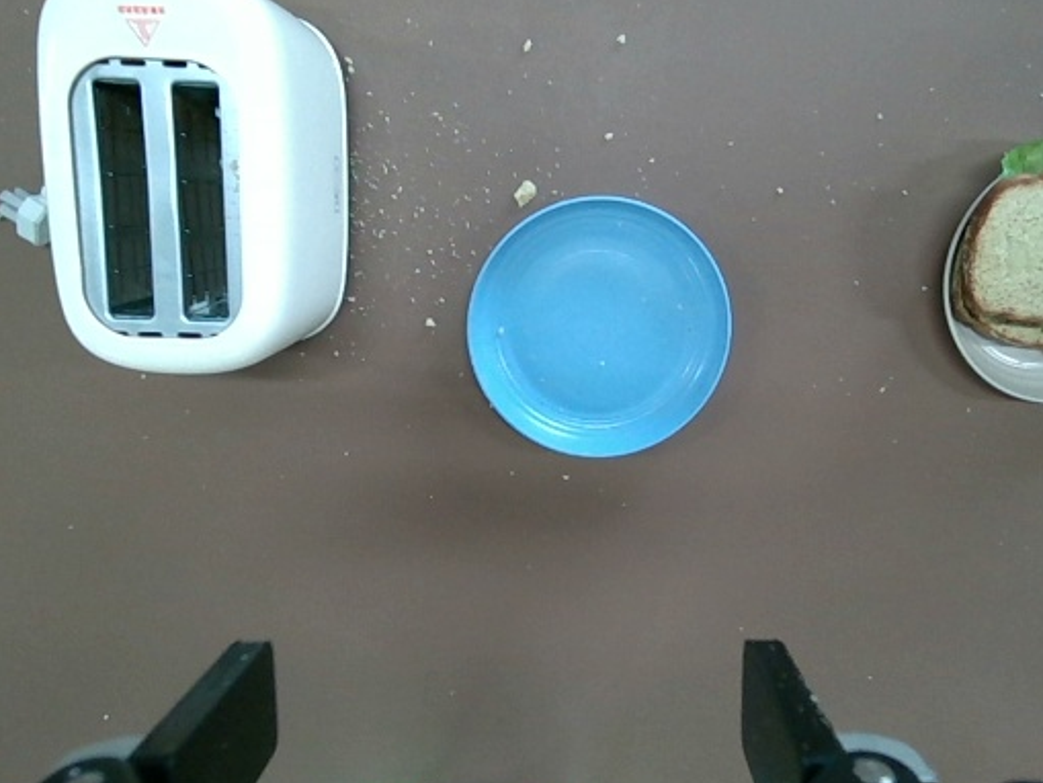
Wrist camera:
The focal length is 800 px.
Hey, how wide's the plate located at (599,306)? 7.8 inches
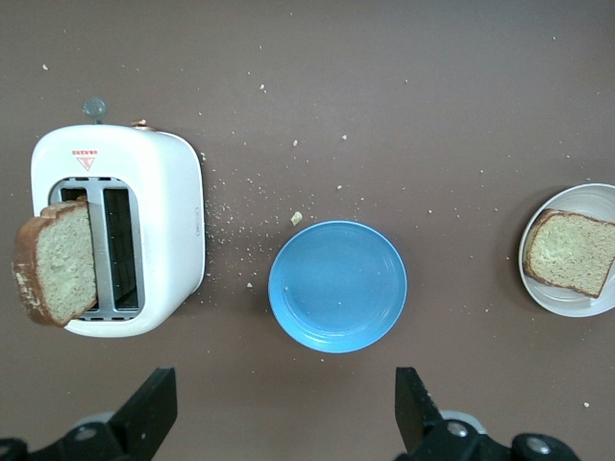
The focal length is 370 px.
Hey, how wide's the blue plate? 7.8 inches
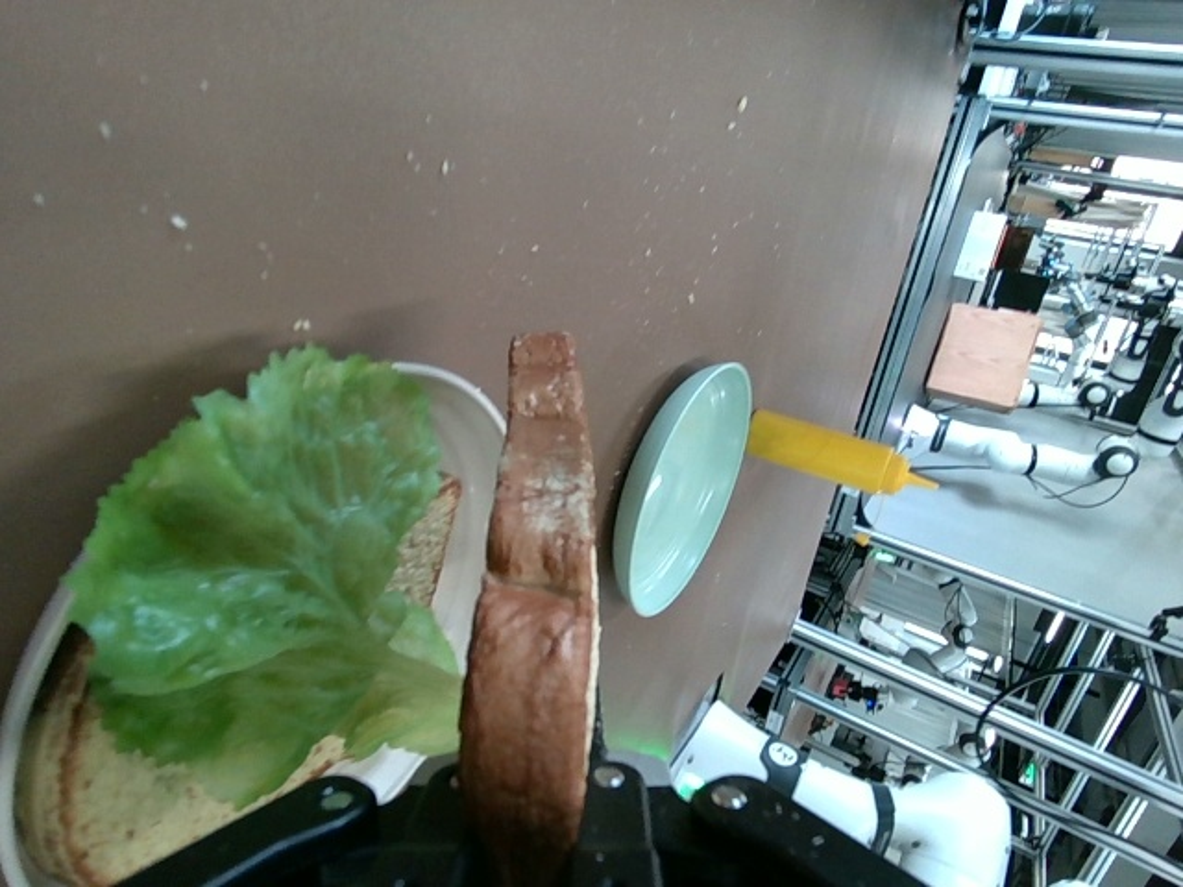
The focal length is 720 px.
Hey, how wide's the lettuce? 3.0 inches
